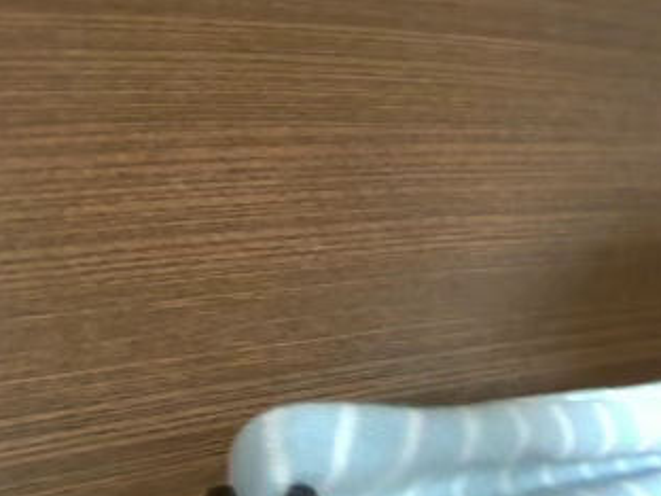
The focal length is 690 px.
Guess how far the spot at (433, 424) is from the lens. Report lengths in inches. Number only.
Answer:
7.3
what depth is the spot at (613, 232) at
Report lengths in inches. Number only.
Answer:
9.5
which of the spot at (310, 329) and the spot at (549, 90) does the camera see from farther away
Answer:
spot at (549, 90)
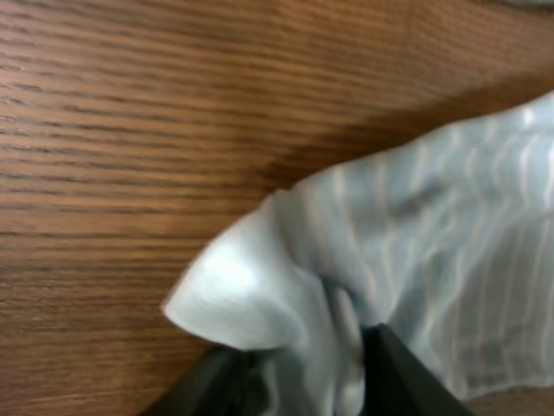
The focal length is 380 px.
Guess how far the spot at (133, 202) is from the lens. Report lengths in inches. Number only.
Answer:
3.4
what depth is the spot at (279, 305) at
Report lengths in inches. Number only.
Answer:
3.4
